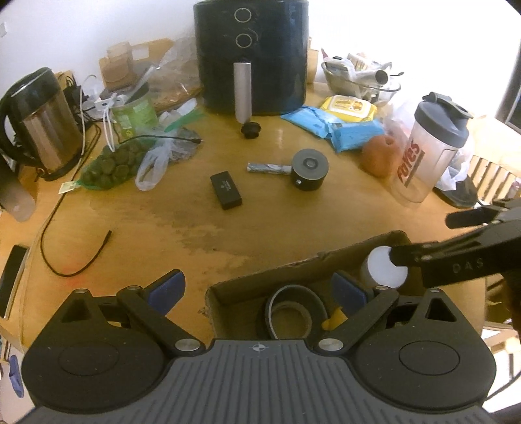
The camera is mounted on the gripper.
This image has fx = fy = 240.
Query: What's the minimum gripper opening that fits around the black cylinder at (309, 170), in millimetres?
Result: 57
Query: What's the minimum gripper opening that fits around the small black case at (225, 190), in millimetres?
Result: 35
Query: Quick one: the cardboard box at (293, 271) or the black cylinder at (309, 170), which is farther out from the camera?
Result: black cylinder
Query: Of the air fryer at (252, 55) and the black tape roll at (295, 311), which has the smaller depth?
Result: black tape roll
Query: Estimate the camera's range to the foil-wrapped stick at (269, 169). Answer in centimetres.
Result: 40.6
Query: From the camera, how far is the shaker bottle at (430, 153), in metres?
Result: 0.273
